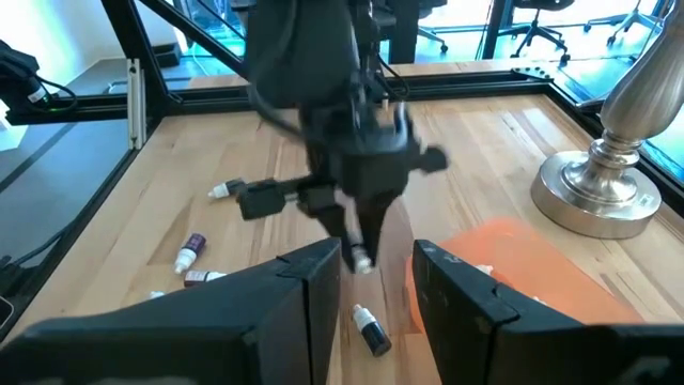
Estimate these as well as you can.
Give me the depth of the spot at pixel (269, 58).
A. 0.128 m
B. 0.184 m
B
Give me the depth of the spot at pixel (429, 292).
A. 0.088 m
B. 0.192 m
A
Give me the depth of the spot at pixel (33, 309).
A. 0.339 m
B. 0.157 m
A
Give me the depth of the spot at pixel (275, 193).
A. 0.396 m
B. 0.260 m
B
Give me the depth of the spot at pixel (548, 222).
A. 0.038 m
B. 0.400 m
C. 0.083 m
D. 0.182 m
B
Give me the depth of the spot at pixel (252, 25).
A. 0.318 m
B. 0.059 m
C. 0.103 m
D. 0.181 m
D
